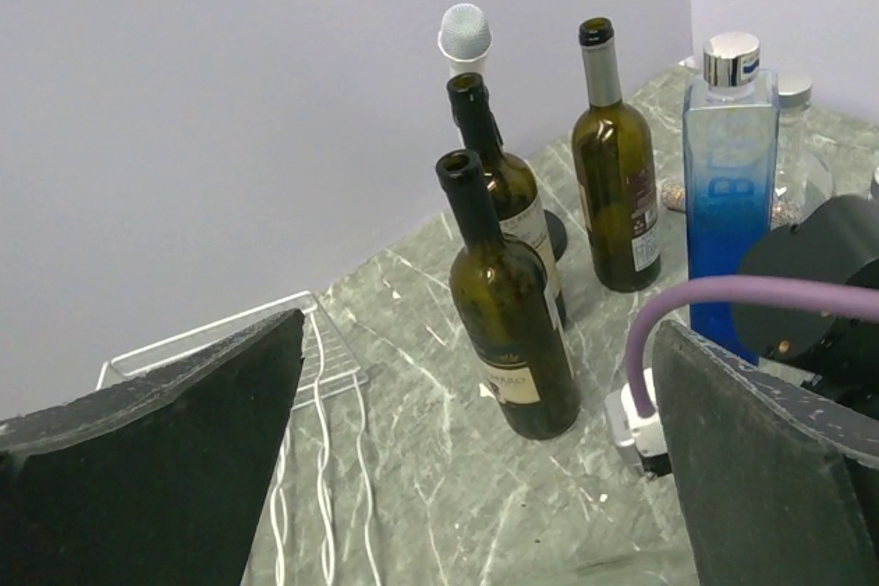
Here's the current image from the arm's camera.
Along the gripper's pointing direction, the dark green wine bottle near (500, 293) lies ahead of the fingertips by 17.2cm.
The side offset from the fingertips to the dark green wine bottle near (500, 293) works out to 0.4cm to the right.
